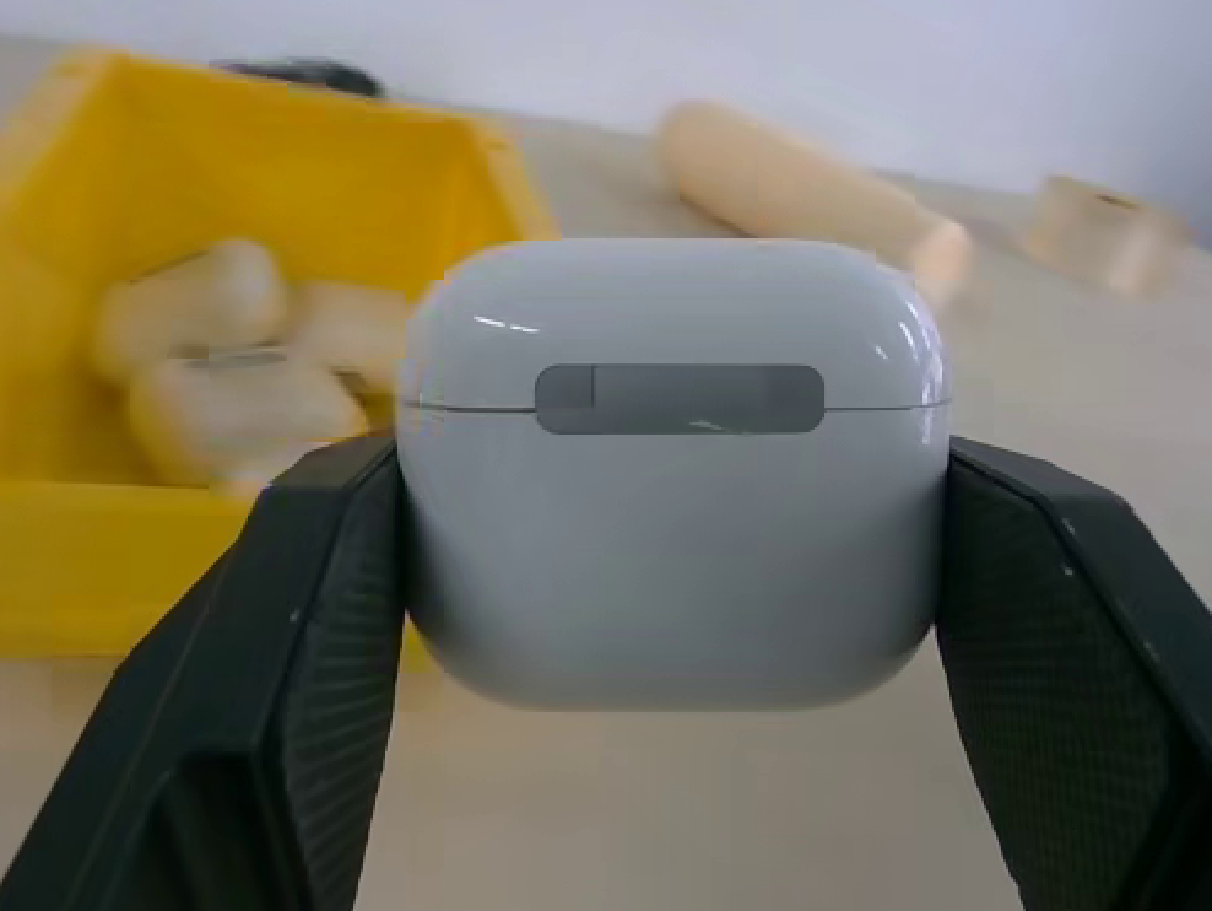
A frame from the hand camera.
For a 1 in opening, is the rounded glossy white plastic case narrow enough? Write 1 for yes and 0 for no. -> 0
